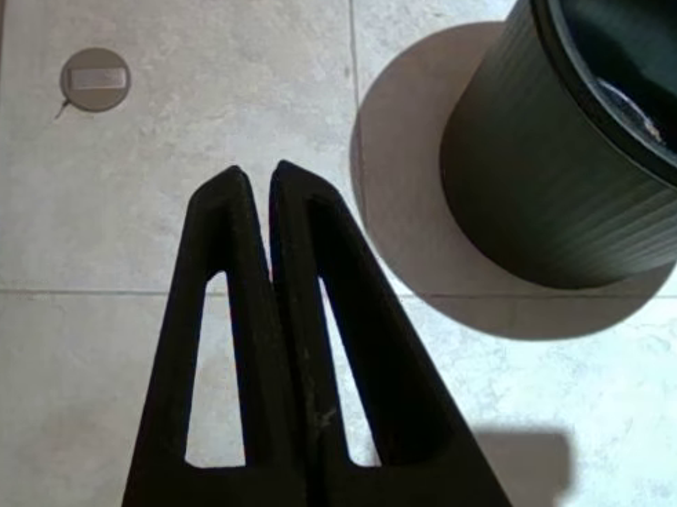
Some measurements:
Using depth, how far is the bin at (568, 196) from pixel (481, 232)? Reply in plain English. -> Approximately 6.1 inches.
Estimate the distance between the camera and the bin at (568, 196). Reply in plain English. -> It's 23.3 inches away.
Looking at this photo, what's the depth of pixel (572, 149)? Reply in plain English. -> It's about 21.2 inches away.
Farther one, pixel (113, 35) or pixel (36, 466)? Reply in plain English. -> That's pixel (113, 35).
